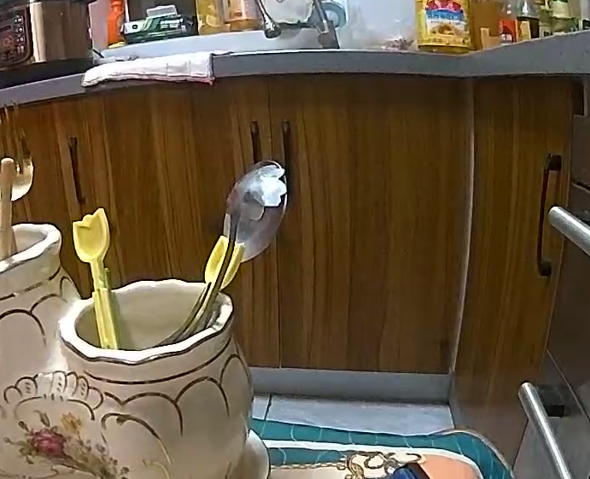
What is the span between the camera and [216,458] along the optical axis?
0.737 ft

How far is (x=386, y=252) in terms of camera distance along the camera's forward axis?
1.10 meters

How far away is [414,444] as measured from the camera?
315mm

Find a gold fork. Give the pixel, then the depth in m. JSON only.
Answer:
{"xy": [22, 176], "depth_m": 0.285}

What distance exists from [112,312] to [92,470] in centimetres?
8.0

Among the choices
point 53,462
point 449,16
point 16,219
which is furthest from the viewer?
point 449,16

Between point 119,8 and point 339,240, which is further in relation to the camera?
point 119,8

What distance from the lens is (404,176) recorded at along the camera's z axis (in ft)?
3.44

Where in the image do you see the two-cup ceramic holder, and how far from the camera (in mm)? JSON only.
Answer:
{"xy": [98, 395], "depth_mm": 205}

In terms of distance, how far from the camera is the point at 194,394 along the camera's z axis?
0.21 m

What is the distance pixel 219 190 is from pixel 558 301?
715 millimetres

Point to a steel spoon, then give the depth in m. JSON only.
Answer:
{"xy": [256, 207], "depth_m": 0.243}

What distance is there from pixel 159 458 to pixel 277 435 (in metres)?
0.13

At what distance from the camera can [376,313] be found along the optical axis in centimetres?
114.0

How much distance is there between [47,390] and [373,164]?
904 mm

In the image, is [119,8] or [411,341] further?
[119,8]

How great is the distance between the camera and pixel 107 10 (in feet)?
5.19

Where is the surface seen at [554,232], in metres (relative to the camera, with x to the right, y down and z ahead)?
(0.321, -0.021, 0.593)

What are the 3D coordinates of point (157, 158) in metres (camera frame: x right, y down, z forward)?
(-0.281, -0.175, 1.073)

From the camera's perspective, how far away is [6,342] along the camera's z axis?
20.7cm
